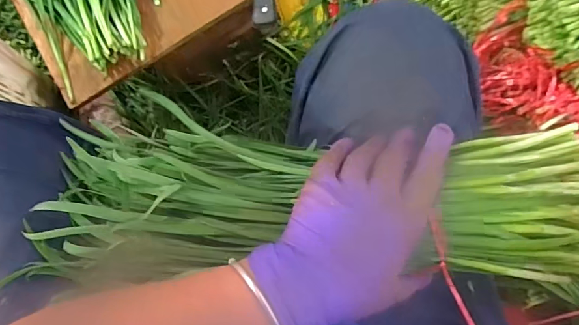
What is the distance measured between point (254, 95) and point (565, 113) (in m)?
0.484

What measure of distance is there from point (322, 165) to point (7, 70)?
1.997ft

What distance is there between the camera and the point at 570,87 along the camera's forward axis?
0.543 metres

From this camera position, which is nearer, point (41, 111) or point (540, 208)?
point (540, 208)

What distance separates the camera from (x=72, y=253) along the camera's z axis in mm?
387

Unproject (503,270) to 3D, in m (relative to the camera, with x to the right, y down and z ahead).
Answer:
(0.145, 0.074, 0.312)

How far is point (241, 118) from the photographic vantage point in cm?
79.2

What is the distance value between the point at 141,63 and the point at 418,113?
399 mm

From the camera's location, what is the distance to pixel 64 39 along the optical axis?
0.622 meters

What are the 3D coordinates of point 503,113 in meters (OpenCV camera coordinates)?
(0.265, -0.061, 0.584)

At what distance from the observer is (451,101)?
0.398 meters

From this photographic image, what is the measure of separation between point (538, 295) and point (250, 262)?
0.609m

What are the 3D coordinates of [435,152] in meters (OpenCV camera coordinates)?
(0.101, -0.006, 0.322)

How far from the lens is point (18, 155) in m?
0.444

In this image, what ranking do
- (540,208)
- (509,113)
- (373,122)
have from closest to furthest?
(540,208)
(373,122)
(509,113)

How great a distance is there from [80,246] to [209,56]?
569 millimetres

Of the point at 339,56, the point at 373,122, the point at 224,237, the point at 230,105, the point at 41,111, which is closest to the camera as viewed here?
the point at 224,237

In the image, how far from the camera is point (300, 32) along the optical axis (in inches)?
35.37

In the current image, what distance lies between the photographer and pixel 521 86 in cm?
56.3

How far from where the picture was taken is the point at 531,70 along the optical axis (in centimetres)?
55.5

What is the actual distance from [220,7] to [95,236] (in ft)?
1.194

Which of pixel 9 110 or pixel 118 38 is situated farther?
pixel 118 38
